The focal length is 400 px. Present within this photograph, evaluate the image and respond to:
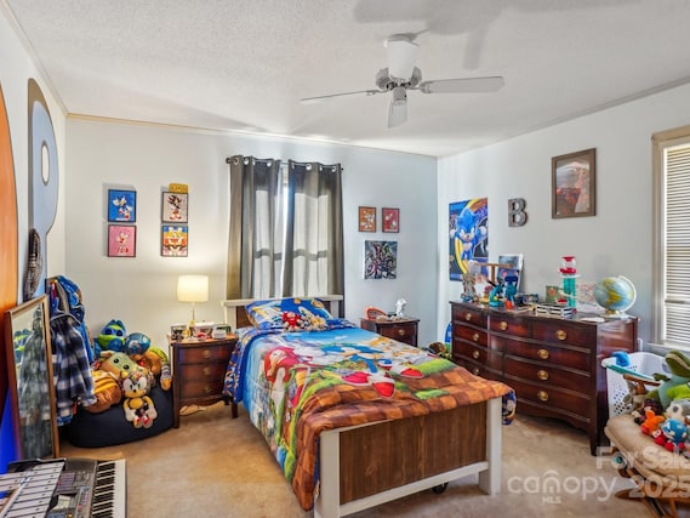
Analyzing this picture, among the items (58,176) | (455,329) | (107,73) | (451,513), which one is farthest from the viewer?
(455,329)

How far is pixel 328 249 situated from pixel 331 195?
1.92ft

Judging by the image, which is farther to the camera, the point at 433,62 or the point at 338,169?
the point at 338,169

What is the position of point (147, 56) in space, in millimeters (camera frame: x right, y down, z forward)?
(-1210, -1238, 2406)

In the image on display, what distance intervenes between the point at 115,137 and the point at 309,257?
2.14 m

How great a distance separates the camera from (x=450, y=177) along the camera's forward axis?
4.96m

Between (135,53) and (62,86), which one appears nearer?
(135,53)

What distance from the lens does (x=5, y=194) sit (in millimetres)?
1864

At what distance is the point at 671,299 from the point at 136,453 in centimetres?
398

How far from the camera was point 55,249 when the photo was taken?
306cm

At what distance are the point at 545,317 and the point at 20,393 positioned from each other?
3309 millimetres

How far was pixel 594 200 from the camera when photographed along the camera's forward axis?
3393 millimetres

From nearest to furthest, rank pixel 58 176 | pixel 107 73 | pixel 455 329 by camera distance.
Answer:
1. pixel 107 73
2. pixel 58 176
3. pixel 455 329

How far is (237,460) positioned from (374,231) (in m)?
2.87

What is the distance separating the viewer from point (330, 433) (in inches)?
74.7

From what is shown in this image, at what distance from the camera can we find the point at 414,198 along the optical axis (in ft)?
16.3

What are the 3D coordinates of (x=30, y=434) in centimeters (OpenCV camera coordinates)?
(-156, 87, 194)

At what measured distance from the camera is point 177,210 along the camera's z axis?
3759mm

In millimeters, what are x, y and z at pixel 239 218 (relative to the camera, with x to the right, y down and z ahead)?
(-1041, -394, 3900)

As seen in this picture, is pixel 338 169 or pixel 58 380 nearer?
pixel 58 380

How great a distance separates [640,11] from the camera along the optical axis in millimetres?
2014

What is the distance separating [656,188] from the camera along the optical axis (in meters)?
3.00

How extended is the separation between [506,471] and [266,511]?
1506 millimetres
